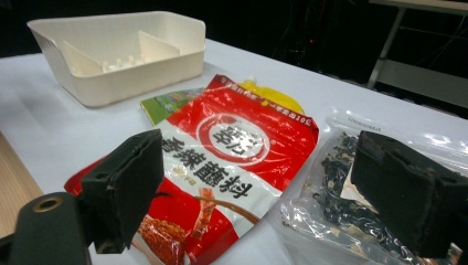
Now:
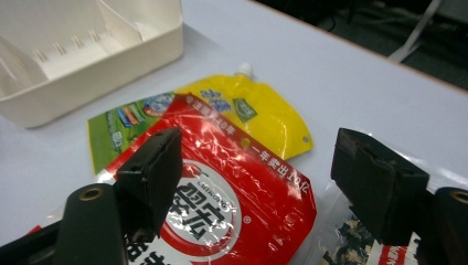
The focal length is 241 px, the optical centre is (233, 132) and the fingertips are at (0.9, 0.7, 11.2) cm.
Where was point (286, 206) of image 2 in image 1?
[299, 134]
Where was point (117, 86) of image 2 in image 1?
[157, 87]
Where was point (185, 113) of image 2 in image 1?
[221, 89]
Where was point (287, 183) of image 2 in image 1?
[296, 122]
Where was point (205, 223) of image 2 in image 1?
[244, 146]
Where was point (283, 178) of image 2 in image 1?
[293, 119]
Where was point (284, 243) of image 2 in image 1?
[300, 154]
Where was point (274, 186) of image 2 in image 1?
[288, 124]
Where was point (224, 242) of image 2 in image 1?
[259, 155]
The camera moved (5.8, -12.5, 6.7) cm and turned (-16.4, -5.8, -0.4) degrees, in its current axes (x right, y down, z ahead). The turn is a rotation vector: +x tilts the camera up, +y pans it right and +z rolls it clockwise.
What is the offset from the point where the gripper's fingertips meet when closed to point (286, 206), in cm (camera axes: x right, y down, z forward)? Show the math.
In image 1: (299, 134)
Lens distortion: small
Corrected for the turn = (299, 134) rotated by (16.4, 5.8, 0.4) degrees = (330, 63)
Disparity in y = 63 − 206 = -143 px
Pixels from centre = 63 − 132 = -69 px
Depth = (focal length × move down − pixels from centre × move ahead) ÷ disparity = (241 × (-12.5) − (-69) × 6.7) ÷ (-143) = (-3012.5 − (-462.3)) ÷ (-143) = -2550.2 ÷ (-143) = 17.8 cm
Right of the camera = (x − centre x) × depth ÷ focal length = (286 − 233) × 17.8 ÷ 241 = 3.9 cm
Down from the camera = (y − centre y) × depth ÷ focal length = (206 − 132) × 17.8 ÷ 241 = 5.5 cm
From the fingertips = (right, down, depth) − fingertips = (3.9, 5.5, 17.8) − (0.9, 0.7, 11.2) = (3.0, 4.8, 6.6) cm
If I closed now, would that point be between the fingertips? no
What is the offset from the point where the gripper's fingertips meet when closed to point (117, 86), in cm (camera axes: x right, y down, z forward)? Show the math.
In image 1: (157, 87)
Lens distortion: small
Corrected for the turn = (157, 87) rotated by (16.4, 5.8, 0.4) degrees = (178, 11)
Disparity in y = 11 − 86 = -75 px
Pixels from centre = 11 − 132 = -121 px
Depth = (focal length × move down − pixels from centre × move ahead) ÷ disparity = (241 × (-12.5) − (-121) × 6.7) ÷ (-75) = (-3012.5 − (-810.7)) ÷ (-75) = -2201.8 ÷ (-75) = 29.4 cm
Right of the camera = (x − centre x) × depth ÷ focal length = (117 − 233) × 29.4 ÷ 241 = -14.2 cm
Down from the camera = (y − centre y) × depth ÷ focal length = (86 − 132) × 29.4 ÷ 241 = -5.6 cm
From the fingertips = (right, down, depth) − fingertips = (-14.2, -5.6, 29.4) − (0.9, 0.7, 11.2) = (-15.1, -6.3, 18.2) cm
If I closed now, would that point be between the fingertips? no
